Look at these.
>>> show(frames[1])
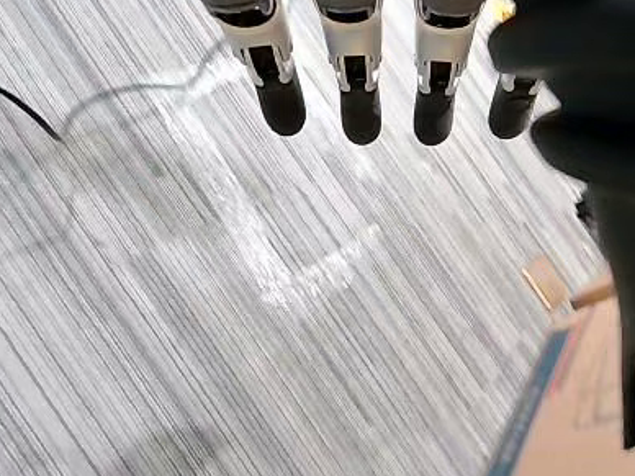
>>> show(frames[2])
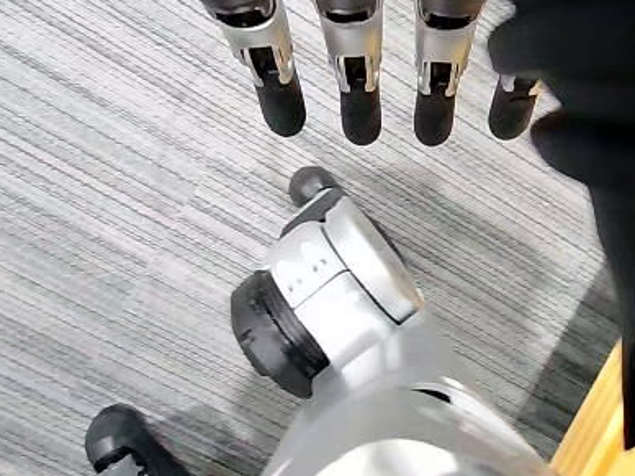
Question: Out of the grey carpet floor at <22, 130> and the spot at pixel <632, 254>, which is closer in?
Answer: It's the spot at pixel <632, 254>.

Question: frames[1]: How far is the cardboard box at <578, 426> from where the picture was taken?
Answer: It's roughly 68.5 centimeters from the lens.

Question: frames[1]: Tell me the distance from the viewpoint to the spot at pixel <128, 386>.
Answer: Estimated at 58.9 centimeters.

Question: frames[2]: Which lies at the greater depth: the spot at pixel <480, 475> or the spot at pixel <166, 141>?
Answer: The spot at pixel <166, 141>, by depth.

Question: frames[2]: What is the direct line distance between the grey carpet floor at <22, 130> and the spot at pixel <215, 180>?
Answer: The distance is about 20.8 centimeters.

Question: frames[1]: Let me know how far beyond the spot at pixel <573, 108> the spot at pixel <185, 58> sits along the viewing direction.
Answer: 76.8 centimeters, approximately.

